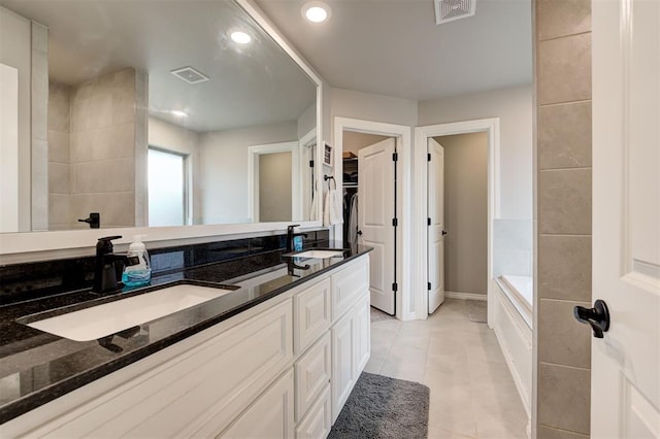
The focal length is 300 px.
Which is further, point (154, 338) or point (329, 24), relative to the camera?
point (329, 24)

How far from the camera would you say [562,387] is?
4.22ft

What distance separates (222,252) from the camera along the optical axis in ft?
5.22

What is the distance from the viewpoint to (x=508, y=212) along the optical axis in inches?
120

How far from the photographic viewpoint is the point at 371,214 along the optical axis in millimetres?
3691

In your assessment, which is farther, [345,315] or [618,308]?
[345,315]

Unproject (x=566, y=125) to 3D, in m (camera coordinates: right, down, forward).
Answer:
(0.98, -0.39, 1.25)

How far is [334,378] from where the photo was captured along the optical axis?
156cm

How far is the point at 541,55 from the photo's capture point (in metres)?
1.29

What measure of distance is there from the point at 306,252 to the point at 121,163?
1.30m

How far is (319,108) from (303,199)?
87 centimetres

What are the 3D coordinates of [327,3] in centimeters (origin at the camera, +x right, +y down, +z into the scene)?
(-2, -128, 179)

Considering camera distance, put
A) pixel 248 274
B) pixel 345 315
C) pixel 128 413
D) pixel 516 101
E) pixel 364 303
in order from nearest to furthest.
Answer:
pixel 128 413
pixel 248 274
pixel 345 315
pixel 364 303
pixel 516 101

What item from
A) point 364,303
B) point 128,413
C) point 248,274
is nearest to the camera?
point 128,413

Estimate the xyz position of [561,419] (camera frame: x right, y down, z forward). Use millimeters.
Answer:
(986, 854, 1289)

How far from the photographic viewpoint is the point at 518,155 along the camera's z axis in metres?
3.02

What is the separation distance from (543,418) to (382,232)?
233 cm

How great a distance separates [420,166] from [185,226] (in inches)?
104

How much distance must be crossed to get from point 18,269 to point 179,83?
0.95 m

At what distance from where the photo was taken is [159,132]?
4.22 ft

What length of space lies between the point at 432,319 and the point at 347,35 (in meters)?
2.90

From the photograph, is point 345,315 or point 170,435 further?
point 345,315

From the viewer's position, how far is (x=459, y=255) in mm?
4230
